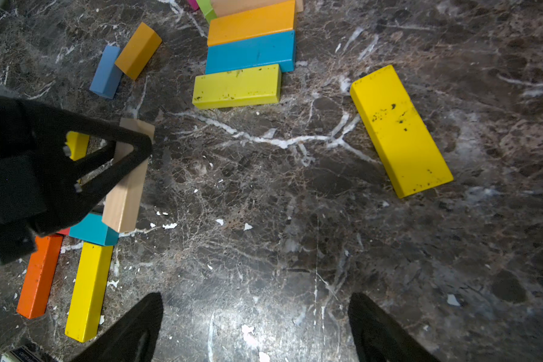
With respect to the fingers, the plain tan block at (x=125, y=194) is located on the left.
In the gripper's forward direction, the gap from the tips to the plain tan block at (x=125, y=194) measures 9 centimeters.
